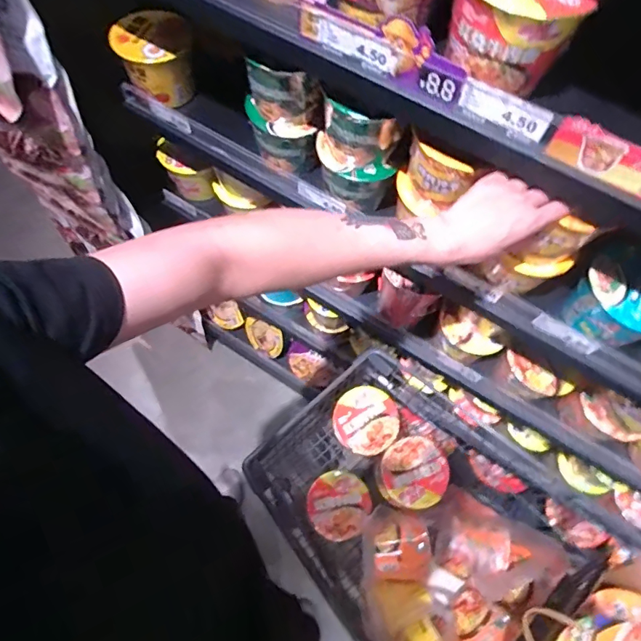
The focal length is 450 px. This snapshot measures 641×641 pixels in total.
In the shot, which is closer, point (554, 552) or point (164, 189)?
point (554, 552)

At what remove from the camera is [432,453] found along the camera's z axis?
0.895 m

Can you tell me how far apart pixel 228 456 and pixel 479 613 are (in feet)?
3.271

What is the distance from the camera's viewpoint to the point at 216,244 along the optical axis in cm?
39.1

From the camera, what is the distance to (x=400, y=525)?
89.9 cm

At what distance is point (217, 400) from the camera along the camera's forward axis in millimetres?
1631

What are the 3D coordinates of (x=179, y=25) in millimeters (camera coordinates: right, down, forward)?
(-234, -488, 749)

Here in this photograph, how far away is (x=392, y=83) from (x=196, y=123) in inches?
16.14

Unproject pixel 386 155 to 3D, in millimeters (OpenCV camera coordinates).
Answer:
(94, -237, 651)

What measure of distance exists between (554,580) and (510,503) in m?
0.578

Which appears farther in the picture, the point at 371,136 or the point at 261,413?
the point at 261,413

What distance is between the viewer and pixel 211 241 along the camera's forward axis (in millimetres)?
388

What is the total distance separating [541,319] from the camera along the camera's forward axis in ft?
2.159

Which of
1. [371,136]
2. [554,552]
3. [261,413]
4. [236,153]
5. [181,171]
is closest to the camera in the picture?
[371,136]

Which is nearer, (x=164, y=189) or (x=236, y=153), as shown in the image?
(x=236, y=153)

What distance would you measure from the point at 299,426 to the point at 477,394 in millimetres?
378

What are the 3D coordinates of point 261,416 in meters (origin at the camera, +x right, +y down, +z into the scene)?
(-0.211, 0.345, 1.635)

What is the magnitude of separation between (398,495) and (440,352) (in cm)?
29.0

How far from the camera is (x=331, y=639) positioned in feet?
4.213

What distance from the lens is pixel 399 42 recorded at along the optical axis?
0.459m

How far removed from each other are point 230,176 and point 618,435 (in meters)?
0.810

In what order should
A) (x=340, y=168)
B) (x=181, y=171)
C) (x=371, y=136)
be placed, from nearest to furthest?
(x=371, y=136), (x=340, y=168), (x=181, y=171)

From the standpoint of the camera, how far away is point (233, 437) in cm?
161.2
